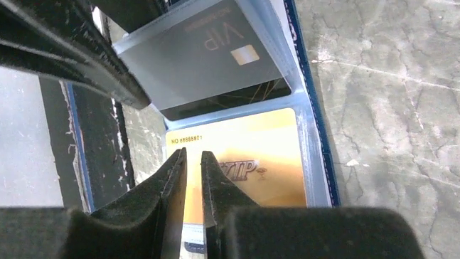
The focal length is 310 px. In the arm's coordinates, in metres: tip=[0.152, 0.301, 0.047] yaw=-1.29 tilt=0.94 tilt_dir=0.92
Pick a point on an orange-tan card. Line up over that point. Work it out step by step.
Orange-tan card: at (252, 142)
Going straight down, the gripper lands at: (235, 142)
Error right in the picture: about 0.021 m
Error up in the picture: about 0.007 m
Picture right, in the arm's axes = (cos(yaw), sin(yaw)) = (cos(-1.29), sin(-1.29)) = (0.277, -0.961)
Picture up, in the arm's axes = (-sin(yaw), cos(yaw)) = (0.961, 0.277)
Move = error right * picture right + error up * picture up = 0.021 * (0.277, -0.961) + 0.007 * (0.961, 0.277) = (0.013, -0.018) m
Goal = tip + move = (0.152, 0.301) + (0.013, -0.018) = (0.165, 0.283) m
Distance to move = sqrt(0.013^2 + (-0.018)^2) = 0.022 m
Lined up already (within 0.02 m)? 0.022 >= 0.02, so no
